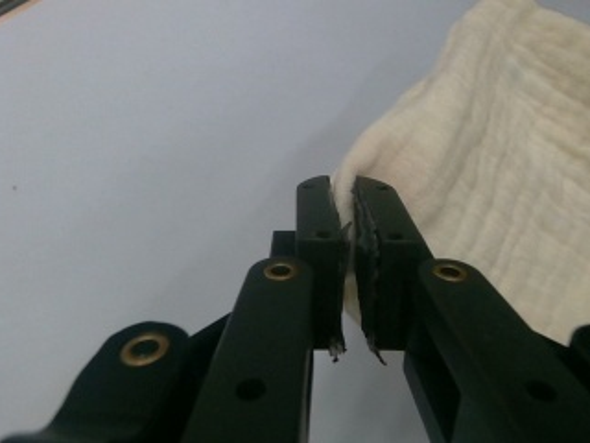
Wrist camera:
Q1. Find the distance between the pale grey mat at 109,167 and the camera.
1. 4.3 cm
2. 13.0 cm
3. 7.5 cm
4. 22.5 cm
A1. 4.

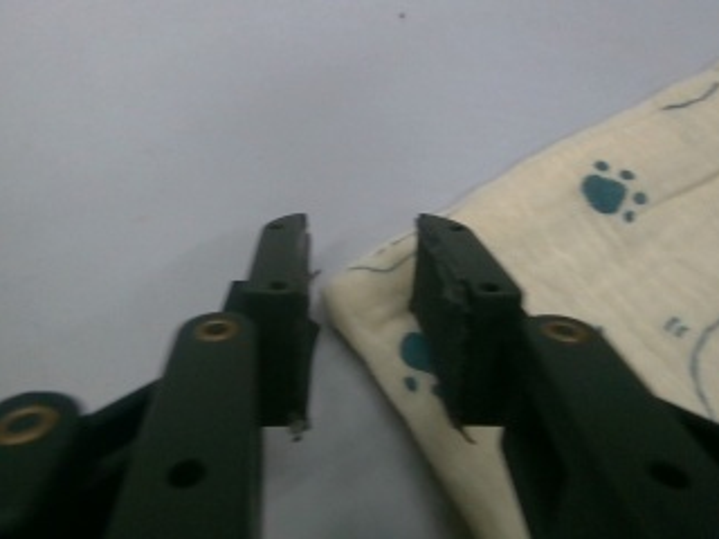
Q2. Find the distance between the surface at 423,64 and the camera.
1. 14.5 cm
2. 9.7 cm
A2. 1.

